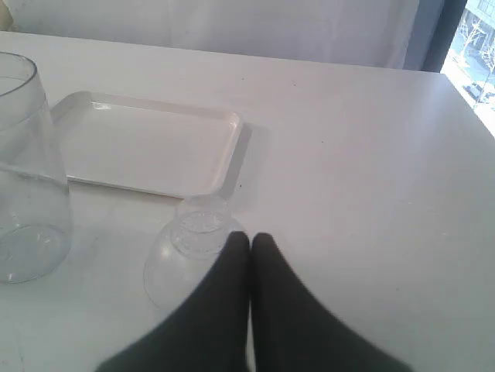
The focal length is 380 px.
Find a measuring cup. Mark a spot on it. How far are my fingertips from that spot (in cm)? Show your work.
Where the fingertips would meet: at (251, 277), depth ≈ 12.0 cm
Measuring cup: at (23, 178), depth ≈ 26.2 cm
Ahead = object depth - fingertip depth = 26.2 - 12.0 = 14.2 cm
Right of the fingertips ≈ -15.3 cm
Down from the fingertips ≈ -2.8 cm
Total distance = √(ahead² + right² + down²) = √(14.2² + (-15.3)² + (-2.8)²) = 21.1 cm
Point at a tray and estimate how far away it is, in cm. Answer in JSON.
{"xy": [148, 142], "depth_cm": 46.3}
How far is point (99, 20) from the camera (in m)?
0.75
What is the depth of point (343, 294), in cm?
30.7
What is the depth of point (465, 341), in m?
0.28
